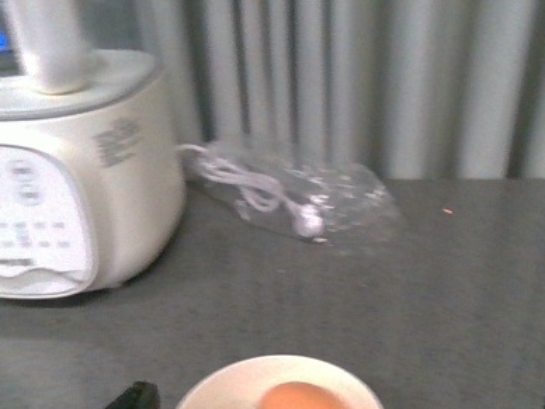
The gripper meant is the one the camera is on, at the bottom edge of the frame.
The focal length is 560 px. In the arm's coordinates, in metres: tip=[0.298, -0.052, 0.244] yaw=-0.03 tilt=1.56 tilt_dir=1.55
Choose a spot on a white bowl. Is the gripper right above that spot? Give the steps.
White bowl: pixel (235, 388)
Spot straight below the gripper: below the image
Error right in the image ≈ -0.055 m
Error up in the image ≈ 0.184 m
Image right, in the arm's axes = (cos(yaw), sin(yaw)) = (cos(-0.03), sin(-0.03)) = (1.000, -0.030)
Image up, in the arm's axes = (-sin(yaw), cos(yaw)) = (0.030, 1.000)
Move = error right · image right + error up · image up = -0.055 · (1.000, -0.030) + 0.184 · (0.030, 1.000) = (-0.049, 0.186) m
Target = tip + move = (0.298, -0.052) + (-0.049, 0.186) = (0.249, 0.134) m
Distance to move = √((-0.049)² + 0.186²) = 0.192 m
Lined up (within 0.02 m)? 0.192 ≥ 0.02, so no
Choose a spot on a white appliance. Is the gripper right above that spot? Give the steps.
White appliance: pixel (35, 182)
Spot straight below the gripper: below the image
Error right in the image ≈ -0.200 m
Error up in the image ≈ 0.299 m
Image right, in the arm's axes = (cos(yaw), sin(yaw)) = (cos(-0.03), sin(-0.03)) = (1.000, -0.030)
Image up, in the arm's axes = (-sin(yaw), cos(yaw)) = (0.030, 1.000)
Move = error right · image right + error up · image up = -0.200 · (1.000, -0.030) + 0.299 · (0.030, 1.000) = (-0.191, 0.305) m
Target = tip + move = (0.298, -0.052) + (-0.191, 0.305) = (0.107, 0.253) m
Distance to move = √((-0.191)² + 0.305²) = 0.360 m
Lined up (within 0.02 m)? 0.360 ≥ 0.02, so no
